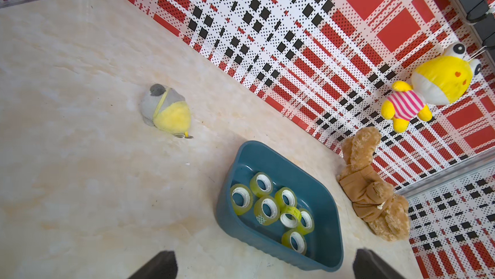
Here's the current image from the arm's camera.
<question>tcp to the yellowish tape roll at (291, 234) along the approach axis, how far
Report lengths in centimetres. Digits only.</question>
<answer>19.9</answer>
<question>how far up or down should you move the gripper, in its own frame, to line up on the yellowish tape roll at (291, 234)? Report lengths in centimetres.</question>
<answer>down: 21.3</answer>
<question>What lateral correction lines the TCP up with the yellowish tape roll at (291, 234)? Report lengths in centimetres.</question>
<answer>right: 5.1</answer>
